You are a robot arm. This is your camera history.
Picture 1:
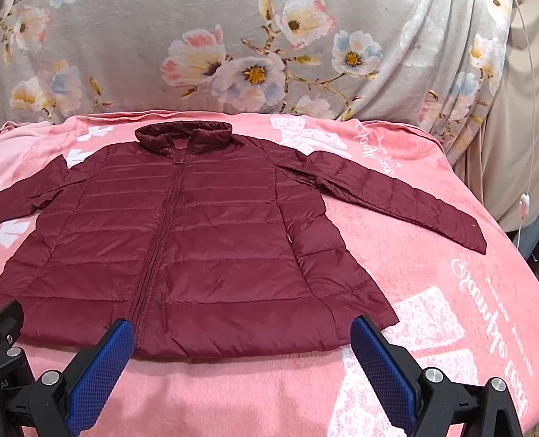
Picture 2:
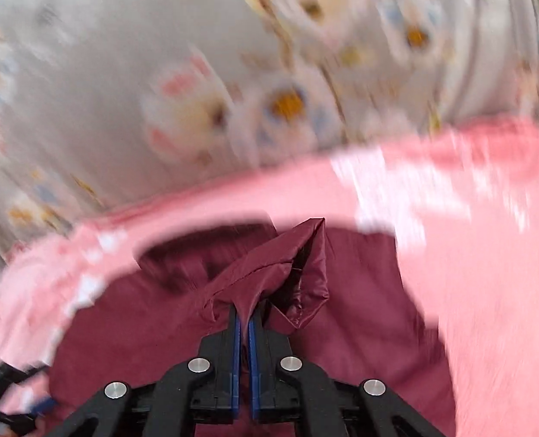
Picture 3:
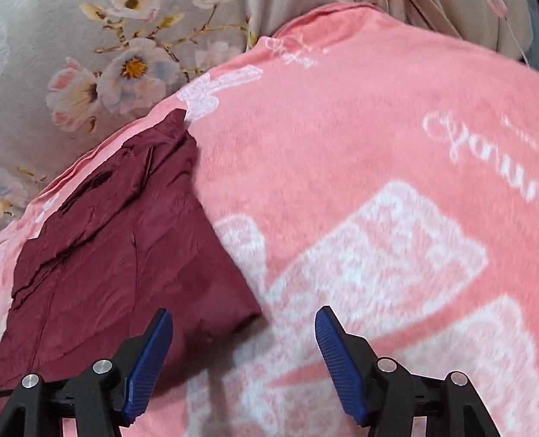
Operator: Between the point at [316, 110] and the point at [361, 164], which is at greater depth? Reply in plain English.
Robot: The point at [316, 110], by depth.
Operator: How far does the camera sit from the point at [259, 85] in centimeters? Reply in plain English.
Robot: Its depth is about 45.7cm.
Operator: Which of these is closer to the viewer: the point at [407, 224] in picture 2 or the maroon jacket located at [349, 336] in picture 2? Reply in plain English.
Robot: The nearer one is the maroon jacket located at [349, 336] in picture 2.
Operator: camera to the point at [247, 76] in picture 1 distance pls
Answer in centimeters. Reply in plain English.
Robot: It's about 69.2cm away.
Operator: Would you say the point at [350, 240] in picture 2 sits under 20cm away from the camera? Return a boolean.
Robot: False
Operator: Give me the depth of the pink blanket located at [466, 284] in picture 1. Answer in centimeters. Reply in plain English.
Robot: The depth is 34.4cm.
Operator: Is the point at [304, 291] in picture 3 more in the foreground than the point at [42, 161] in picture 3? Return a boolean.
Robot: True
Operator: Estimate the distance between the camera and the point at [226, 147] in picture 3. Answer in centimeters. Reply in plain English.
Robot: 33.0cm from the camera.
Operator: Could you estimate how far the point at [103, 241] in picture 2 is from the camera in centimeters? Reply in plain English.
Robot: Roughly 55.9cm from the viewpoint.
